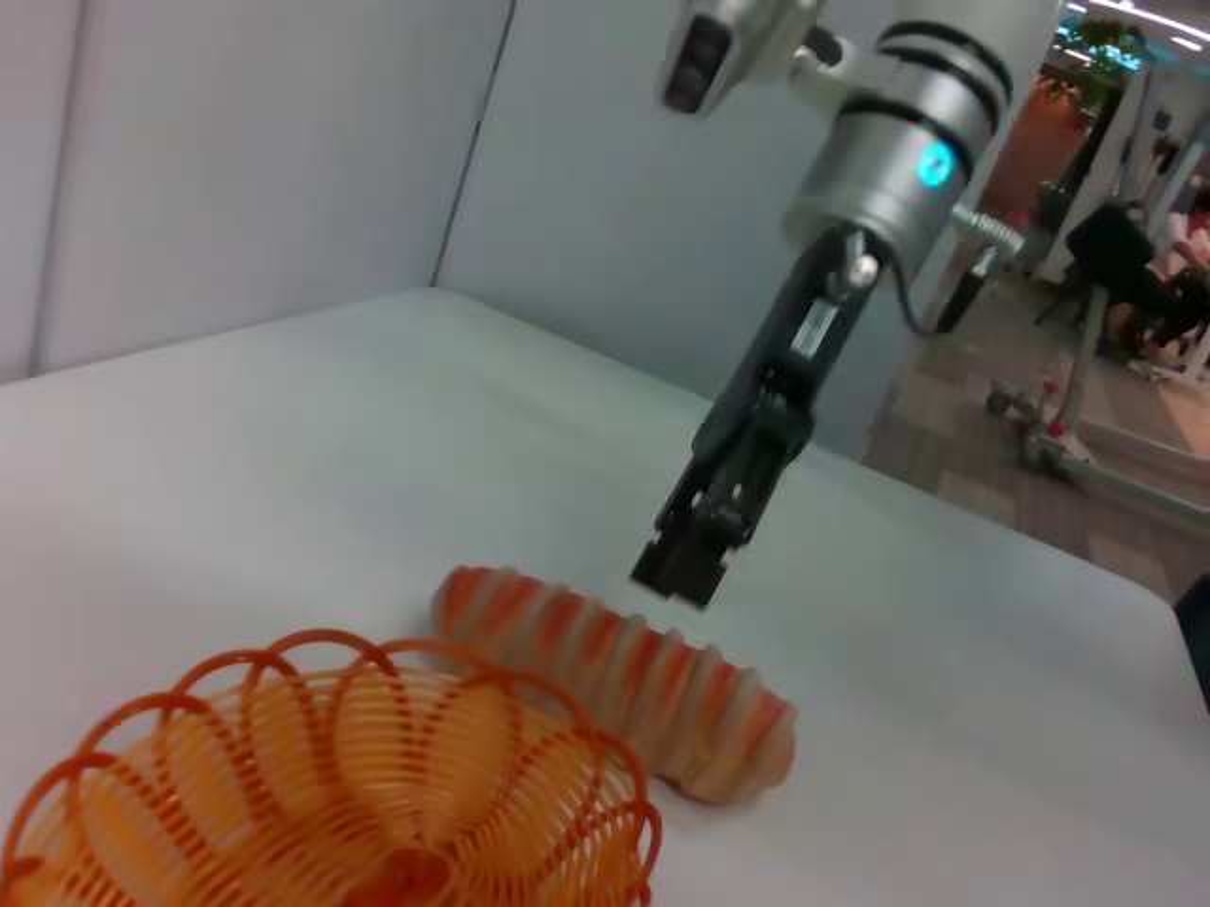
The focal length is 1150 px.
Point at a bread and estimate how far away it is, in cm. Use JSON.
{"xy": [624, 669], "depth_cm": 38.9}
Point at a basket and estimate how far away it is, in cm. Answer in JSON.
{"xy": [343, 796], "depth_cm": 31.9}
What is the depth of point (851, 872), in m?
0.383
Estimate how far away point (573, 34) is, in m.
0.780
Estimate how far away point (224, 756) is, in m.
0.298
